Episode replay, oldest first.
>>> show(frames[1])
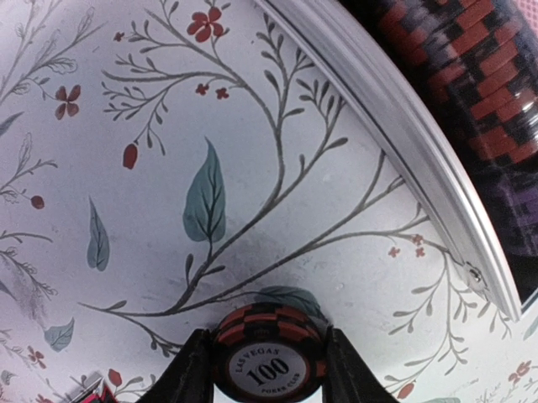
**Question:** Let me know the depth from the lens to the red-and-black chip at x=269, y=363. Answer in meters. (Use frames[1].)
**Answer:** 0.081m

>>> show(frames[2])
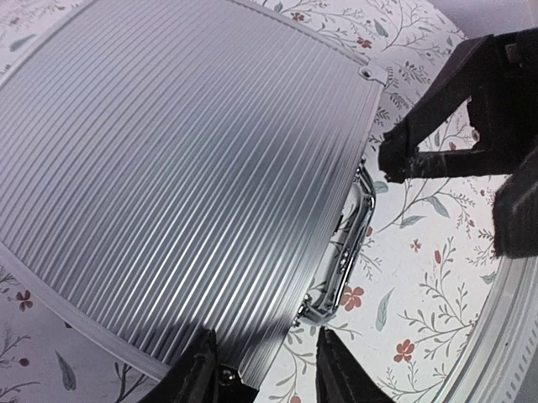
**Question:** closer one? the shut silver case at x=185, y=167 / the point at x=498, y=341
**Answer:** the shut silver case at x=185, y=167

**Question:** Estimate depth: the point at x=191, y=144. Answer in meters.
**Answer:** 0.118m

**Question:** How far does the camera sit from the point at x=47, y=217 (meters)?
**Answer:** 0.095m

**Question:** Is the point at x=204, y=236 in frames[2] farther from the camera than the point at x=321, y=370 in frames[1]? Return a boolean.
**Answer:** true

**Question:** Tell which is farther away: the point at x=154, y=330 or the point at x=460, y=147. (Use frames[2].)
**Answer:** the point at x=460, y=147

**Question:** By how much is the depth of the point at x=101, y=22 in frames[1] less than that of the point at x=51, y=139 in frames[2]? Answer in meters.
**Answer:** 0.025m

